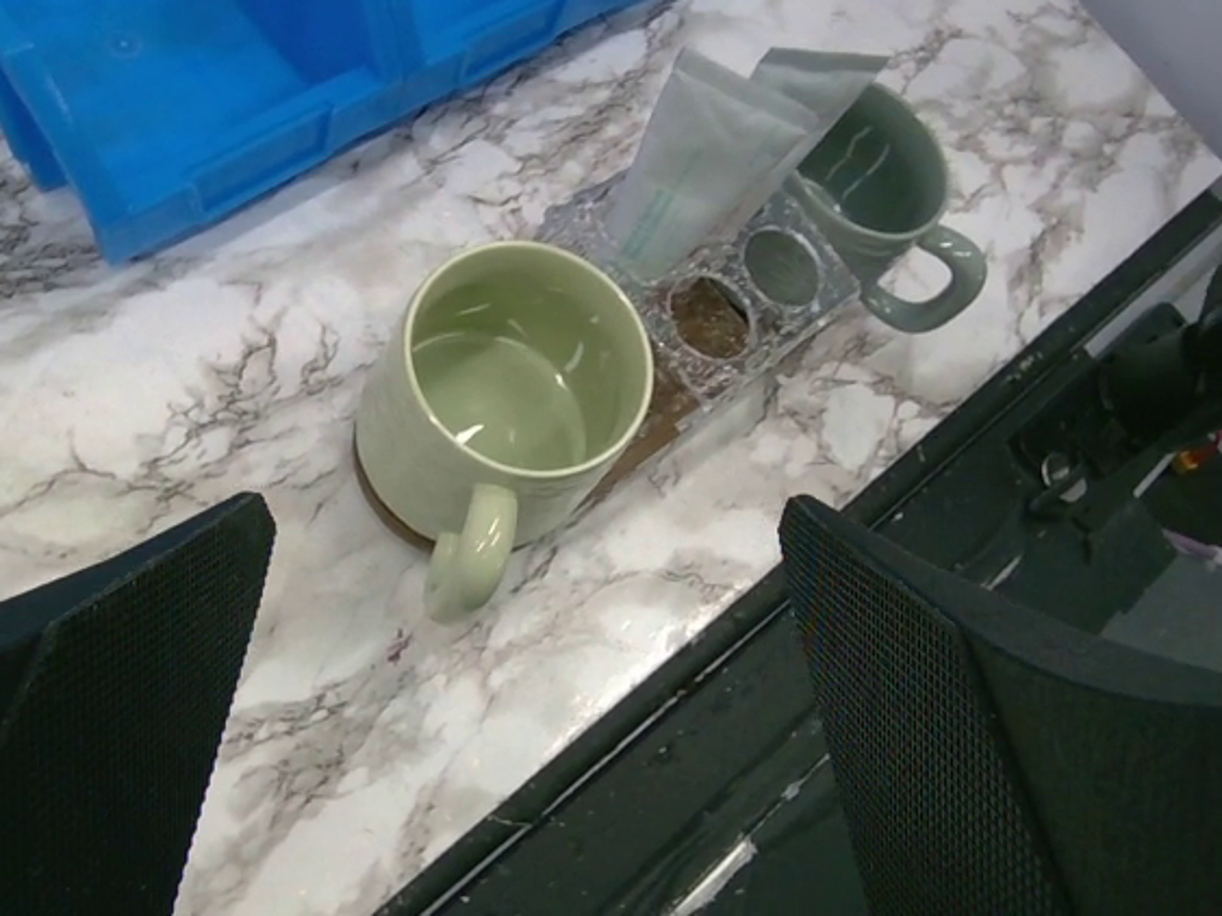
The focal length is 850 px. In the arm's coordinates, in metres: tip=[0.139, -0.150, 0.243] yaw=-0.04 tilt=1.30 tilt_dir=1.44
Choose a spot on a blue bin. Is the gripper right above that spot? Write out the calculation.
Blue bin: at (172, 37)
Going straight down, the gripper lands at: (381, 666)
Gap right in the picture ≈ -0.129 m
Gap up in the picture ≈ 0.298 m
Picture right, in the arm's axes = (cos(yaw), sin(yaw)) = (cos(-0.04), sin(-0.04)) = (0.999, -0.040)
Picture up, in the arm's axes = (-sin(yaw), cos(yaw)) = (0.040, 0.999)
Move = gap right × picture right + gap up × picture up = -0.129 × (0.999, -0.040) + 0.298 × (0.040, 0.999) = (-0.117, 0.303) m
Target = tip + move = (0.139, -0.150) + (-0.117, 0.303) = (0.022, 0.153) m
Length of the move = √((-0.117)² + 0.303²) = 0.325 m
Lined up (within 0.02 m)? 0.325 ≥ 0.02, so no
